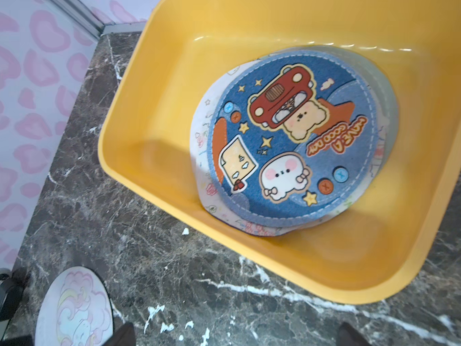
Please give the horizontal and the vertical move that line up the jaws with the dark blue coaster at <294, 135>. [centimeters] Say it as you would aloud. Right by six centimetres, then up by two centimetres
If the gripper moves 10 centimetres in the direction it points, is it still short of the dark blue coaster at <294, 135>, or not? Yep
